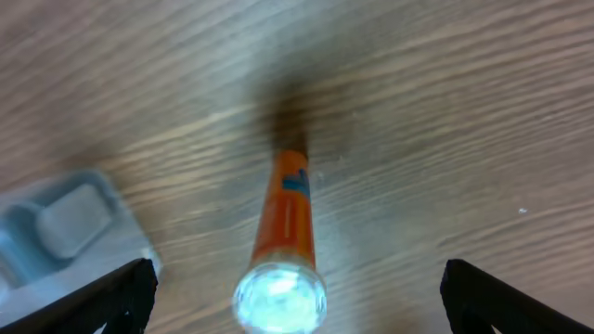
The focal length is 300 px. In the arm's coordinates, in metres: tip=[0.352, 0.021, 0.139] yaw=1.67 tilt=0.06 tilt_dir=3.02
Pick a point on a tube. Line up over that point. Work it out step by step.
Tube: pixel (290, 218)
Spot straight below the gripper: (292, 143)
Offset right in the picture ≈ -0.002 m
Offset up in the picture ≈ -0.008 m
Picture right, in the arm's axes = (cos(yaw), sin(yaw)) = (cos(1.67), sin(1.67)) = (-0.099, 0.995)
Picture up, in the arm's axes = (-sin(yaw), cos(yaw)) = (-0.995, -0.099)
Move = offset right * picture right + offset up * picture up = -0.002 * (-0.099, 0.995) + (-0.008) * (-0.995, -0.099) = (0.008, -0.001) m
Target = tip + move = (0.352, 0.021) + (0.008, -0.001) = (0.360, 0.020) m
Length of the move = sqrt(0.008^2 + (-0.001)^2) = 0.008 m
Lined up to begin with (within 0.02 m)? 0.008 < 0.02, so yes
